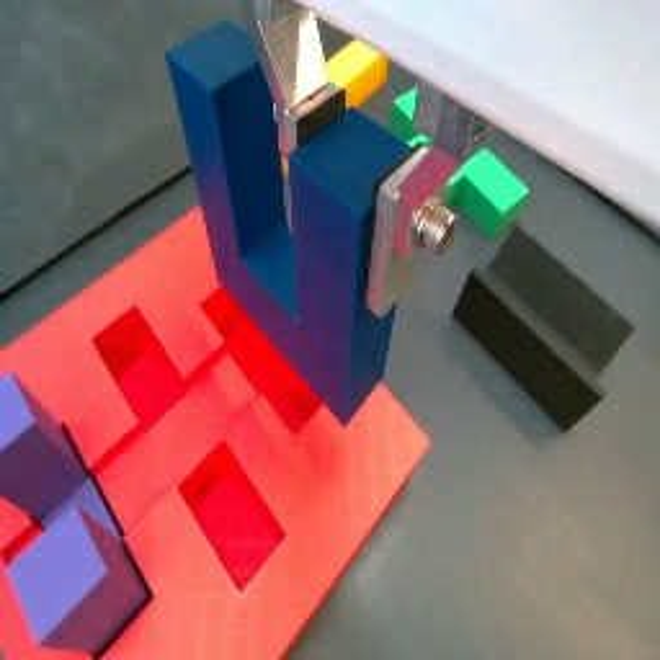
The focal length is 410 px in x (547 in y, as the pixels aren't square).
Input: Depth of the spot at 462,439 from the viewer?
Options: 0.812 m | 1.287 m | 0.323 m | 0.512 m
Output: 0.323 m
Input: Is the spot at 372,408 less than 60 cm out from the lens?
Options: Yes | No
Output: Yes
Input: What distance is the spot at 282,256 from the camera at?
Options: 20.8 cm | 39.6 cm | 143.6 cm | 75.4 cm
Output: 20.8 cm
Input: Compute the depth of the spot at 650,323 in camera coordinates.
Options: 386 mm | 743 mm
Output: 386 mm
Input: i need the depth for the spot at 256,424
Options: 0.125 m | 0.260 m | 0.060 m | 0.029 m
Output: 0.260 m
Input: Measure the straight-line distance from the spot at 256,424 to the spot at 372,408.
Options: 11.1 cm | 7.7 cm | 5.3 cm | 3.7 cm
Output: 7.7 cm
